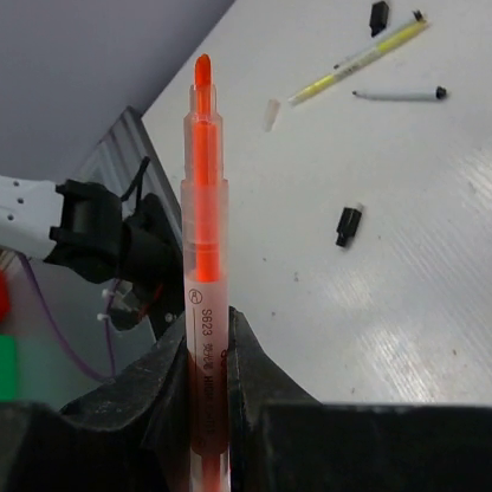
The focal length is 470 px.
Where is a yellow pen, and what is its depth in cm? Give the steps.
Location: (381, 49)
Opposite edges: (290, 102), (426, 22)
Size in the image = √((426 - 290)² + (102 - 22)²) = 158 px
True size ≈ 14.3 cm
Distance from the camera = focal length × true size / size in the image = 470 × 14.3 / 158 = 42.5 cm
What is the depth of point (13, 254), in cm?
85.5
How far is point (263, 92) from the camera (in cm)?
52.8
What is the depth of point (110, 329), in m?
0.595
